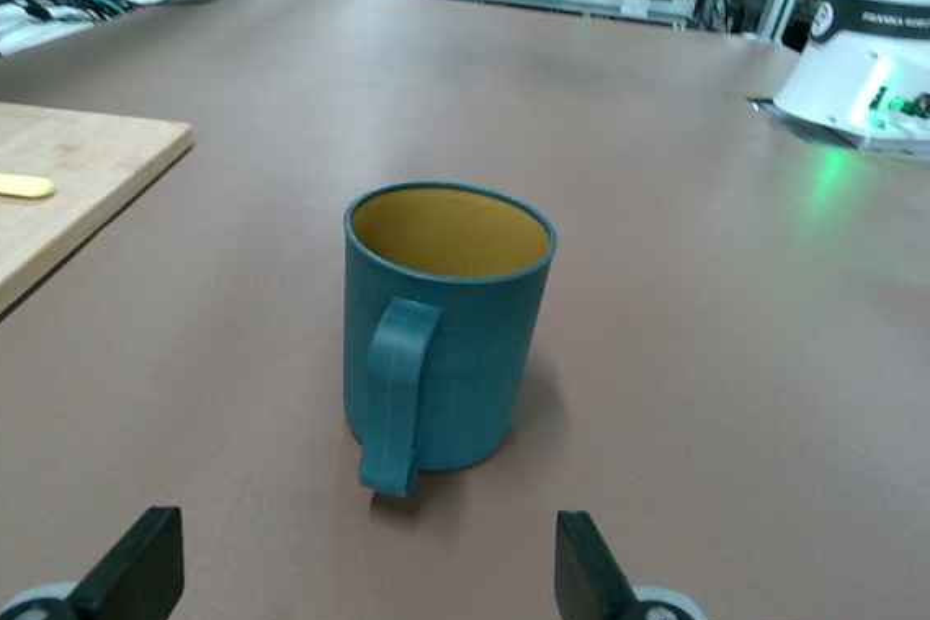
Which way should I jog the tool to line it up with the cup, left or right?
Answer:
Right.
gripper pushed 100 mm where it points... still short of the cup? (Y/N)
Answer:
N.
